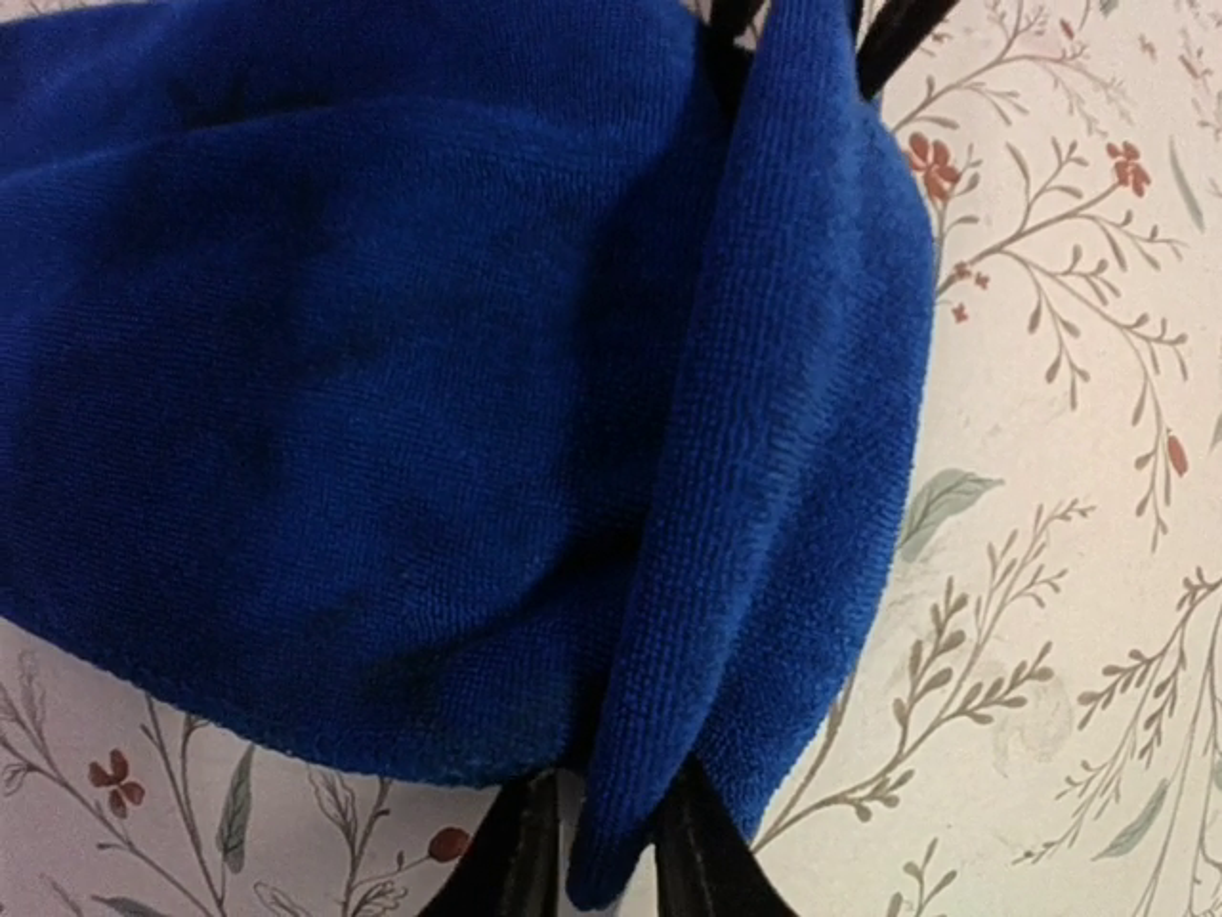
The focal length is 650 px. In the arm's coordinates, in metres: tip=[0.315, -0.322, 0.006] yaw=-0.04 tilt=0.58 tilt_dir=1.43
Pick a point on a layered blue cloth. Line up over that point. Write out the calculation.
Layered blue cloth: at (461, 383)
Where the gripper would land: (607, 778)
Offset right in the image ≈ -0.022 m
Offset up in the image ≈ 0.061 m
Image right, in the arm's axes = (cos(yaw), sin(yaw)) = (cos(-0.04), sin(-0.04)) = (0.999, -0.040)
Image up, in the arm's axes = (-sin(yaw), cos(yaw)) = (0.040, 0.999)
Move = offset right * image right + offset up * image up = -0.022 * (0.999, -0.040) + 0.061 * (0.040, 0.999) = (-0.020, 0.062) m
Target = tip + move = (0.315, -0.322) + (-0.020, 0.062) = (0.295, -0.260) m
Distance to move = sqrt((-0.020)^2 + 0.062^2) = 0.065 m
Lined up before the move (within 0.02 m)? 0.065 >= 0.02, so no
